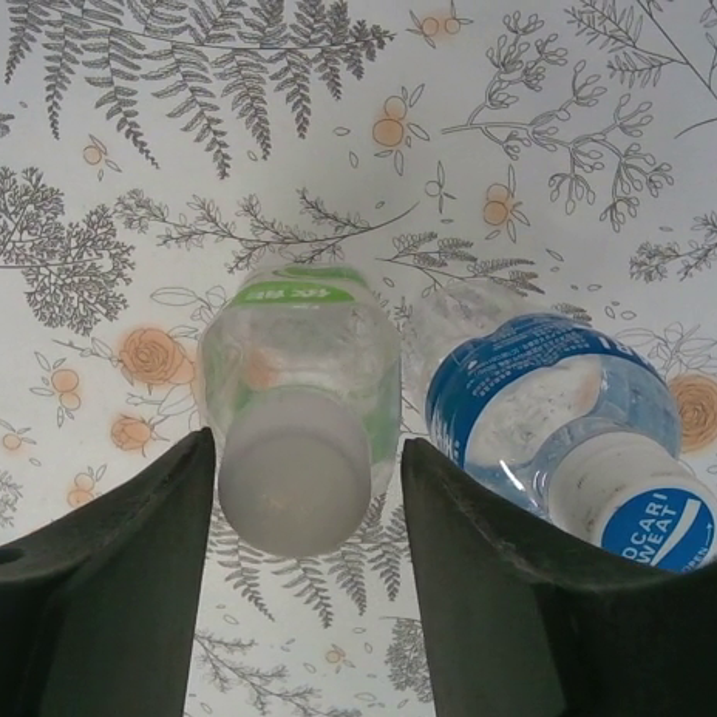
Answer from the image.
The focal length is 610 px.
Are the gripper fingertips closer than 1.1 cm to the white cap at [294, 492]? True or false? false
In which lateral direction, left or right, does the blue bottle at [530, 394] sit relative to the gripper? Right, that's it.
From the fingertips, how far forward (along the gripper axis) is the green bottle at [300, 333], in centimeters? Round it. The green bottle at [300, 333]: 3 cm.
